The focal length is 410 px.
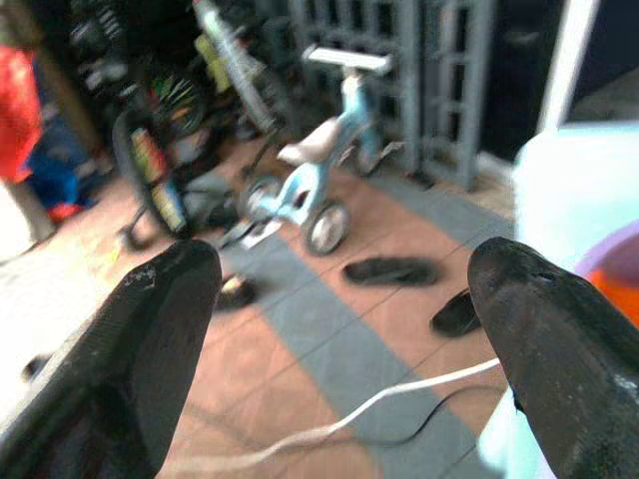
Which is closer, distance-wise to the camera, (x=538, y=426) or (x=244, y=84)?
(x=538, y=426)

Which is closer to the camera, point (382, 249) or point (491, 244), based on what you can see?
point (491, 244)

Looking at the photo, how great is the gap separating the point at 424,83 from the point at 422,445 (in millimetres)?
909

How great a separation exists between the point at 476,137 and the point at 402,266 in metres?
0.405

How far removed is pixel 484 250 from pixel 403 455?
2.602 ft

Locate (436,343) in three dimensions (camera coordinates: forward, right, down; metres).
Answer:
(0.910, 0.254, 0.235)

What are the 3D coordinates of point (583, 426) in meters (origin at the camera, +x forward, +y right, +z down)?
(0.063, 0.041, 0.029)

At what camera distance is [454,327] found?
35.42 inches

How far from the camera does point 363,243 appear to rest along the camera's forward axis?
3.751ft

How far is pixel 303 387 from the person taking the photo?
35.36 inches

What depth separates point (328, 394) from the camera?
87.8cm

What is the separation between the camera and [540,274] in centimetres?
7.7

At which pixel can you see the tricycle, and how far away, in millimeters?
(329,149), 1121 millimeters

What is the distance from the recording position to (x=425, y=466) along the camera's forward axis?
2.464ft

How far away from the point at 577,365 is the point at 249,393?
3.063 ft

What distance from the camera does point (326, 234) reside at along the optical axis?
110.3 cm

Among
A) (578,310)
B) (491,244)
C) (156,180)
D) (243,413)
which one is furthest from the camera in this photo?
(156,180)

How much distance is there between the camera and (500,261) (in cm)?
9.0
